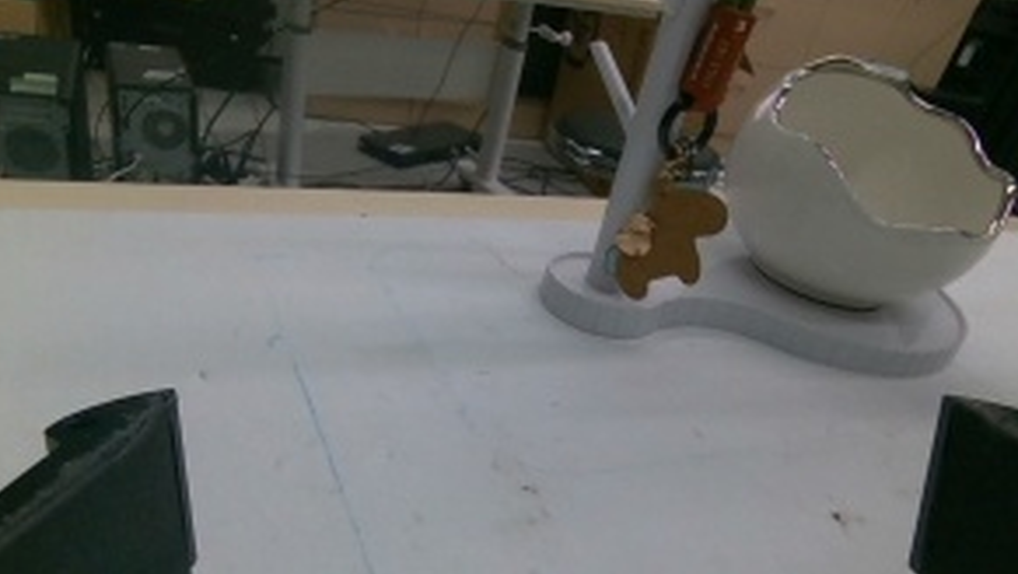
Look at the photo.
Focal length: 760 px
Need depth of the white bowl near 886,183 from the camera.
About 16.7in.
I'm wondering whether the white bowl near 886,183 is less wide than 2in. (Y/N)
N.
